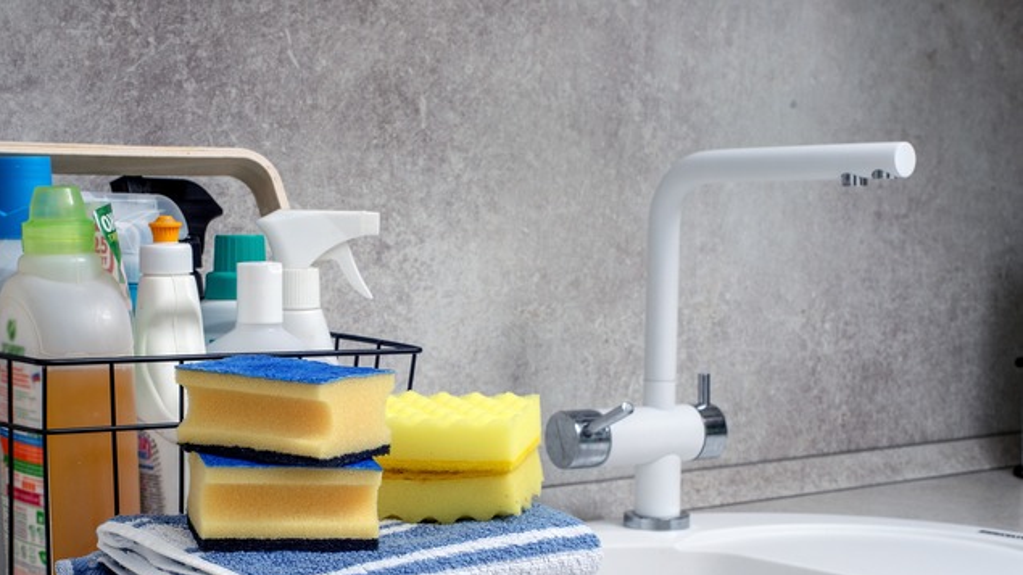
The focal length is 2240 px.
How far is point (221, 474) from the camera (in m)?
1.168
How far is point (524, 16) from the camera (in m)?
1.751
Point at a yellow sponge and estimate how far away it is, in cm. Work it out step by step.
Position in the image: (285, 409)
Opposite edges: (190, 405), (385, 416)
Span in pixels = sqrt((385 - 190)^2 + (416 - 405)^2) = 195 px
Actual span: about 10.3 cm
Distance from the camera = focal length * actual span / span in pixels = 2240 * 10.3 / 195 = 118.3 cm
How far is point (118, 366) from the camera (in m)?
1.311
